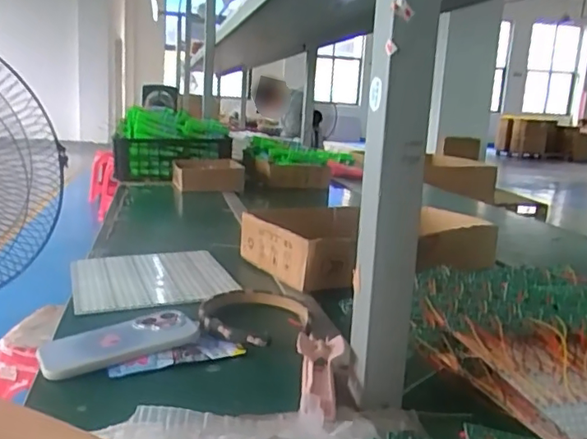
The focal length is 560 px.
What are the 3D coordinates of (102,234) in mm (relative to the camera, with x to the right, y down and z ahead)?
(-387, 30, 1120)

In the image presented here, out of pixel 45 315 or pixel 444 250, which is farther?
pixel 45 315

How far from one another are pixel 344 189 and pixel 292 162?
0.23 m

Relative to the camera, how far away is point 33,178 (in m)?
0.80

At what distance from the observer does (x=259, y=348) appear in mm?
632

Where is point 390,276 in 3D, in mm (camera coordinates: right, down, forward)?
(86, 51, 508)

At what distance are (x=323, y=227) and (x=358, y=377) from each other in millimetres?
508

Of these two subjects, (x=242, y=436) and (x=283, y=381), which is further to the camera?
(x=283, y=381)

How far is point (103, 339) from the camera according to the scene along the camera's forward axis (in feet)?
2.00

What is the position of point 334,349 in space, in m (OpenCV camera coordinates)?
(0.038, 0.122, 0.528)

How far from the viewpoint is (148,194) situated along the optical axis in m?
1.62

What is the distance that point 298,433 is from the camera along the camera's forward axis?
1.558 ft

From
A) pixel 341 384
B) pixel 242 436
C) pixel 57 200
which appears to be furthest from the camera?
pixel 57 200

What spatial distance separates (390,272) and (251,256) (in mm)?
449

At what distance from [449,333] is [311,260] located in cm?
26.2

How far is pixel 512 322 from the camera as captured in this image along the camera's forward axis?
0.61 metres

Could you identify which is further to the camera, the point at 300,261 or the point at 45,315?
the point at 45,315

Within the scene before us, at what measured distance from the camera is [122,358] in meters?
0.58

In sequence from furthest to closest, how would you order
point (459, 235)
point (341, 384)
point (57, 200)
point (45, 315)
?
point (45, 315), point (459, 235), point (57, 200), point (341, 384)

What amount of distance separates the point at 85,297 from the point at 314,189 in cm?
109.7

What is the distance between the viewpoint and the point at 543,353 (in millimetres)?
588

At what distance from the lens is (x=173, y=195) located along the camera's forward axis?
1585mm

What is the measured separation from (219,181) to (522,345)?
3.664 ft
